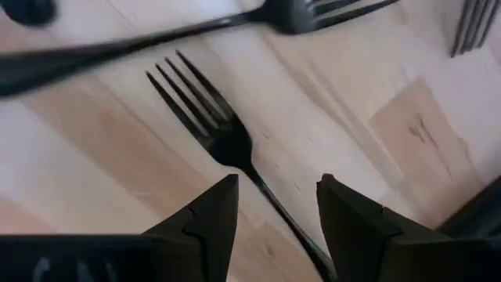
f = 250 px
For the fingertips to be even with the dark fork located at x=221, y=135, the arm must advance 0.039 m.
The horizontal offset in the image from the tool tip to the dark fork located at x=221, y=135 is 0.028 m left.
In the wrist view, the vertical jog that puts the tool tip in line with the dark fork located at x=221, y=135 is 0.009 m up.
